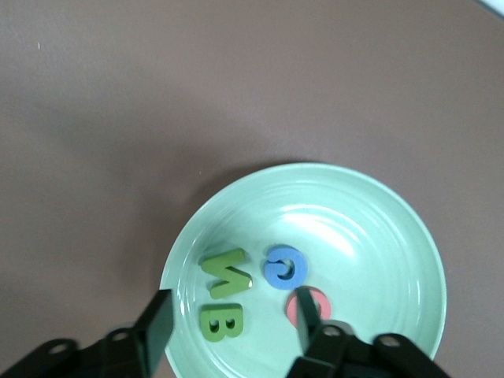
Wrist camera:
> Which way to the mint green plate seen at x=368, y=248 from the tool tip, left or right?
It's right for the mint green plate seen at x=368, y=248.
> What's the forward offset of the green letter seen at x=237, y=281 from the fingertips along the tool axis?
5.1 centimeters.
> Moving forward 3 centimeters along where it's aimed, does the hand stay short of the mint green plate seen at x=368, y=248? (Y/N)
Y
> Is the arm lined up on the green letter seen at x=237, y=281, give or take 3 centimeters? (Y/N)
Y
